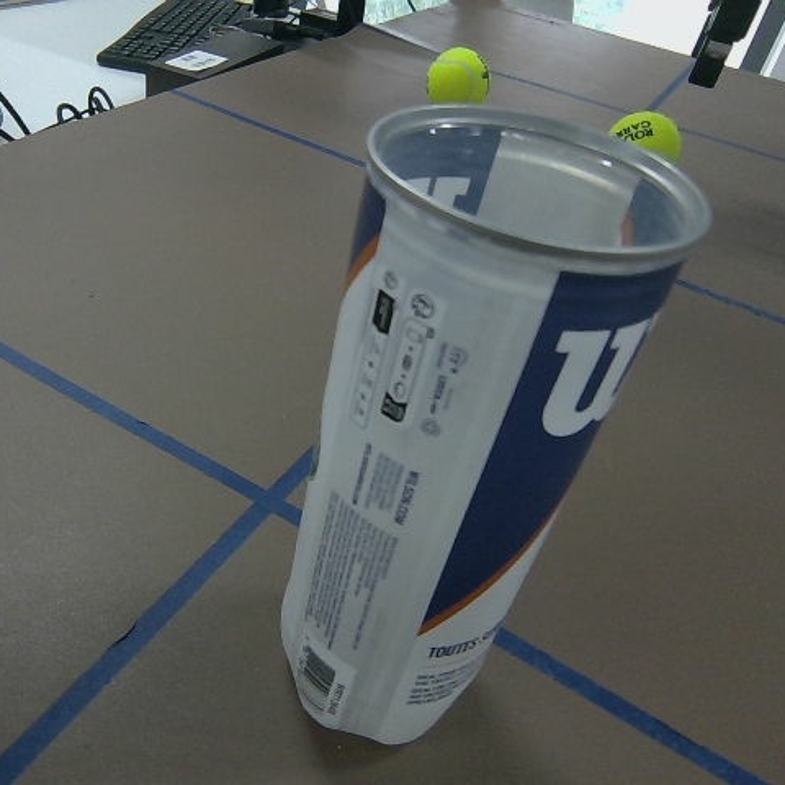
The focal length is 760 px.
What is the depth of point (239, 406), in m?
0.418
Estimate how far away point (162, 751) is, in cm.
27.0
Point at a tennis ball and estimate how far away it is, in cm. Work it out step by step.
Location: (457, 74)
Edges: (427, 75), (489, 75)
Apparent size = 489 - 427 = 62 px
Physical size ≈ 6.4 cm
Depth = focal length · physical size / apparent size = 760 · 6.4 / 62 = 78.5 cm
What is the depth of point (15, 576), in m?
0.318
